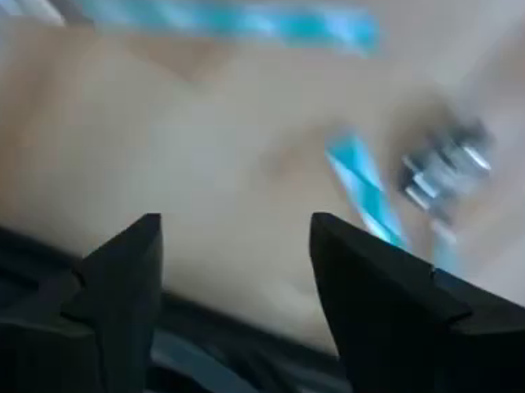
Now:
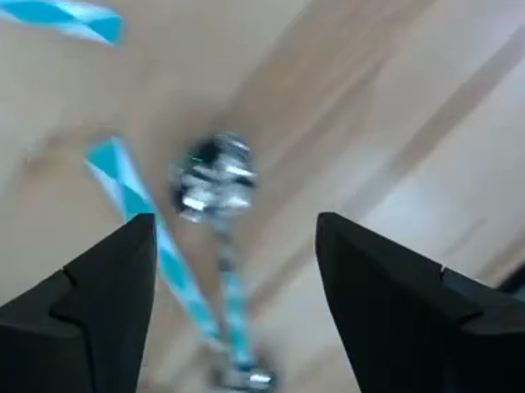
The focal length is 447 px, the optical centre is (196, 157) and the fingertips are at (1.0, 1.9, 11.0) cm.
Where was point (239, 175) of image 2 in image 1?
[463, 158]
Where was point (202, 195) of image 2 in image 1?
[428, 178]
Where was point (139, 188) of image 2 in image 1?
[372, 176]
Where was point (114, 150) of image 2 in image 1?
[351, 143]
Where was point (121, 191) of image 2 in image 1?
[356, 180]
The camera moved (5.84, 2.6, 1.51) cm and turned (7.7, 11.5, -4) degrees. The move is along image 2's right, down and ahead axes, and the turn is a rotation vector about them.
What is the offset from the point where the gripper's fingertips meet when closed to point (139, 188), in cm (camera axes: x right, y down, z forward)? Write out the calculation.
Same point in image 1: (372, 176)
Lens distortion: small
Corrected for the turn = (372, 176) rotated by (-7.7, -11.5, 4) degrees = (273, 243)
Disparity in x = 273 - 139 = 134 px
Pixels from centre = 273 - 196 = 77 px
Depth = (focal length · move right - pixels from centre · move ahead) / disparity = (447 · 5.84 - 77 · 1.51) / 134 = (2610.48 - 116.27) / 134 = 2494.21 / 134 = 18.6 cm
Right of the camera = (x - centre x) · depth / focal length = (139 - 196) · 18.6 / 447 = -2.4 cm
Down from the camera = (y - centre y) · depth / focal length = (188 - 157) · 18.6 / 447 = 1.3 cm
Offset = (right, down, depth) - fingertips = (-2.4, 1.3, 18.6) - (1.0, 1.9, 11.0) = (-3.4, -0.6, 7.6) cm
Between the fingers? no
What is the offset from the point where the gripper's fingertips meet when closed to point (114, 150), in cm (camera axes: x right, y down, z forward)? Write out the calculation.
Same point in image 1: (351, 143)
Lens distortion: small
Corrected for the turn = (351, 143) rotated by (-7.7, -11.5, 4) degrees = (255, 210)
Disparity in x = 255 - 114 = 141 px
Pixels from centre = 255 - 196 = 59 px
Depth = (focal length · move right - pixels from centre · move ahead) / disparity = (447 · 5.84 - 59 · 1.51) / 141 = (2610.48 - 89.09) / 141 = 2521.39 / 141 = 17.9 cm
Right of the camera = (x - centre x) · depth / focal length = (114 - 196) · 17.9 / 447 = -3.3 cm
Down from the camera = (y - centre y) · depth / focal length = (150 - 157) · 17.9 / 447 = -0.3 cm
Offset = (right, down, depth) - fingertips = (-3.3, -0.3, 17.9) - (1.0, 1.9, 11.0) = (-4.3, -2.2, 6.9) cm
Between the fingers? no
